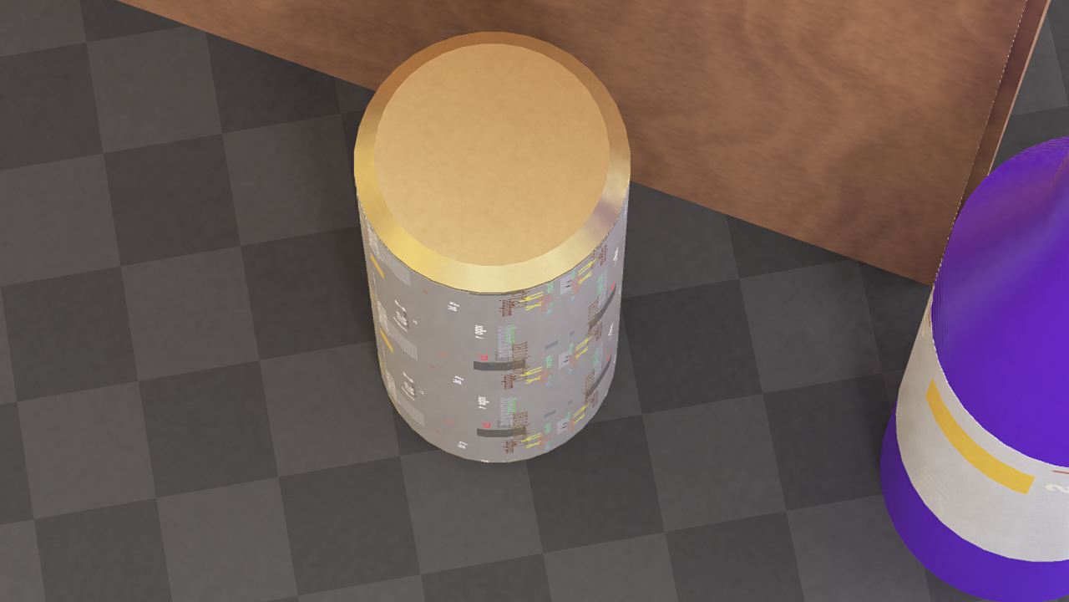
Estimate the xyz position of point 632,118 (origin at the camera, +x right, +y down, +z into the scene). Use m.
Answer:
(0.021, -0.040, 0.838)

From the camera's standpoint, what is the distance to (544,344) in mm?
772

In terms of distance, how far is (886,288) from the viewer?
2.853ft

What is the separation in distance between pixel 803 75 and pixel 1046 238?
0.104 metres

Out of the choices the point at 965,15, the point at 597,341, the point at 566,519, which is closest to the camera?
the point at 965,15

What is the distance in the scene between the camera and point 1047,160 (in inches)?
27.67

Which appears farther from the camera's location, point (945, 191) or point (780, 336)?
point (780, 336)

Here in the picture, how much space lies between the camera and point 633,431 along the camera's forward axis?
2.820 feet

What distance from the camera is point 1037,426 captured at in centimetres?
72.0

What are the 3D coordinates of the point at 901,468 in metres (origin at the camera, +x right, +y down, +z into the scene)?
(0.078, 0.036, 0.821)

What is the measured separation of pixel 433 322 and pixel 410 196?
3.5 cm

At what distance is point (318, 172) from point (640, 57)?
0.347 ft

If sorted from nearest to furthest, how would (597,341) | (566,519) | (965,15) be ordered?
(965,15) → (597,341) → (566,519)

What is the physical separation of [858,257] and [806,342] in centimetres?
2.3

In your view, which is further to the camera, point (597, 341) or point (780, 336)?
point (780, 336)

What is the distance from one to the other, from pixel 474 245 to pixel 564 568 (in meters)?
0.139

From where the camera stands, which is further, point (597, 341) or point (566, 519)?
point (566, 519)

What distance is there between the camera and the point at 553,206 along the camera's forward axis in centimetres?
73.4

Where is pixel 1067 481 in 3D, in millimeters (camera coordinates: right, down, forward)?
(103, 35, 747)

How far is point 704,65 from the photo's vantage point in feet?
2.603

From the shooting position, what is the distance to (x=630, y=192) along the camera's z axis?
2.875 ft

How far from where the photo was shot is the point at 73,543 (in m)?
0.852

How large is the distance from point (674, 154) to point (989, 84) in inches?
4.63
